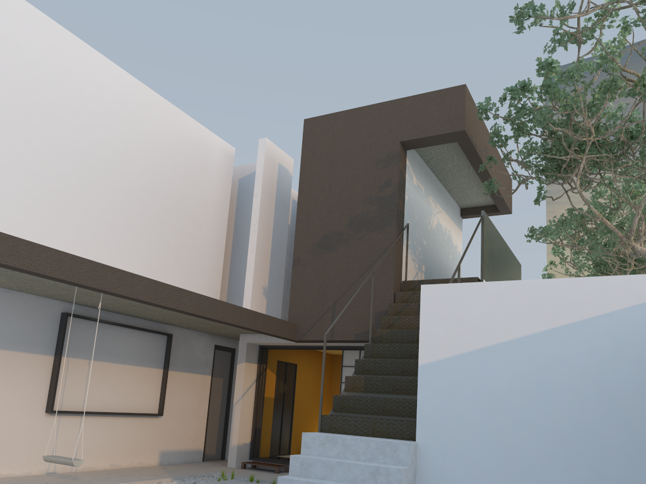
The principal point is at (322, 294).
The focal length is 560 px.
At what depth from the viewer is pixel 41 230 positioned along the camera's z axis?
23.2ft

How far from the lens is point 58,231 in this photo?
7276 mm

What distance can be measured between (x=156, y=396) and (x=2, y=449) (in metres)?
2.43

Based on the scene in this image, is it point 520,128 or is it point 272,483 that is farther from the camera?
point 272,483

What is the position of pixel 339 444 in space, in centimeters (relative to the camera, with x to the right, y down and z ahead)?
(16, 146, 540)

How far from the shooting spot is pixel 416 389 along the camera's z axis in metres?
6.03

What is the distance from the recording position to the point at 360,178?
863 cm

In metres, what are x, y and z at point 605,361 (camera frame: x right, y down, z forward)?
(2.34, 0.55, 4.60)

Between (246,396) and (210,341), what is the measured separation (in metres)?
1.22

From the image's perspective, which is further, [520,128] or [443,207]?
[443,207]

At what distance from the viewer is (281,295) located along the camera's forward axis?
10.4 m

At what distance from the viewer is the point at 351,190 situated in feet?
28.5

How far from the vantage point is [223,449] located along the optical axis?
1009 centimetres

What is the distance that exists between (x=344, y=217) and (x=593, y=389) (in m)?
4.88

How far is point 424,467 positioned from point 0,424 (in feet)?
16.1

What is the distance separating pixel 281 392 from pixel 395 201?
423 cm

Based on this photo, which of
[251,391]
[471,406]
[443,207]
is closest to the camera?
[471,406]

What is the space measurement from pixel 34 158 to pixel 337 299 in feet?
14.6

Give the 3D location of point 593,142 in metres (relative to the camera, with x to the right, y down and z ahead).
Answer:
(3.42, -1.92, 7.04)

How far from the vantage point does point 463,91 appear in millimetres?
8094

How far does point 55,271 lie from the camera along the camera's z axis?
5.03m

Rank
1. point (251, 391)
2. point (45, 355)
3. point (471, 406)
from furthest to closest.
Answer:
point (251, 391)
point (45, 355)
point (471, 406)

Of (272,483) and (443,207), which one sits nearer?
(272,483)
